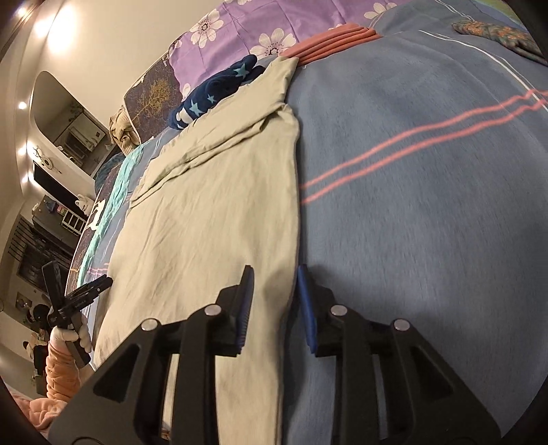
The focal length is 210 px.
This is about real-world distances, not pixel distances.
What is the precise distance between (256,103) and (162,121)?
1169 millimetres

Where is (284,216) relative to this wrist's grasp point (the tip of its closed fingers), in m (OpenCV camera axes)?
(0.006, -0.037, 0.017)

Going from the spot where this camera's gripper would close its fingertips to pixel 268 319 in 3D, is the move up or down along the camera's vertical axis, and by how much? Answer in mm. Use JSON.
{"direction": "down", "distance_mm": 22}

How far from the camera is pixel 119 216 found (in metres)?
0.612

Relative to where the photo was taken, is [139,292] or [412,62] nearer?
[412,62]

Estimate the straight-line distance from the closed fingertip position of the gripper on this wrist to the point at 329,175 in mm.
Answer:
79

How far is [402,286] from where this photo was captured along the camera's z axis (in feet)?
0.282

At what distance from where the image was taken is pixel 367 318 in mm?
88

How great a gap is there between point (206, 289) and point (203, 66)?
119.5cm

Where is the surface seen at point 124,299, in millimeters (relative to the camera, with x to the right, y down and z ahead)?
(-209, 115, 220)

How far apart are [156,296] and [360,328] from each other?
0.194 m

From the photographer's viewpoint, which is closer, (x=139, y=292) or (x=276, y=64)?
(x=139, y=292)

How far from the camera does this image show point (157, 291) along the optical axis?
0.598 feet

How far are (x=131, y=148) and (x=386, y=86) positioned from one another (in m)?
1.628

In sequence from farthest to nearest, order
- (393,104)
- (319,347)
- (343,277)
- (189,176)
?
(189,176), (393,104), (343,277), (319,347)

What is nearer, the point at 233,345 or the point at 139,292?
the point at 233,345

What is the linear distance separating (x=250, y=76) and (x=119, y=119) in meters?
1.350

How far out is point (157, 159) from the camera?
491 mm

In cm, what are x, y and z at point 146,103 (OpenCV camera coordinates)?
(-86.8, -76.7, 107.9)

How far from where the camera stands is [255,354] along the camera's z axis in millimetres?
100

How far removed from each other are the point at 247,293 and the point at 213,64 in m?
1.190

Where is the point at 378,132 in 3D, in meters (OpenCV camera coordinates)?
(0.079, -0.063, 0.136)

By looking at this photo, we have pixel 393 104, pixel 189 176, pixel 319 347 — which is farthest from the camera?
pixel 189 176

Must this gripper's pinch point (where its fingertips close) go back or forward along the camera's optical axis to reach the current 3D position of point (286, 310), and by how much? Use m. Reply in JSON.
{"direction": "back", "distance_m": 0.020}

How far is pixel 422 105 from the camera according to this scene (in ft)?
0.391

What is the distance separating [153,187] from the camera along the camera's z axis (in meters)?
0.387

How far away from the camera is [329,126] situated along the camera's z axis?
17.3cm
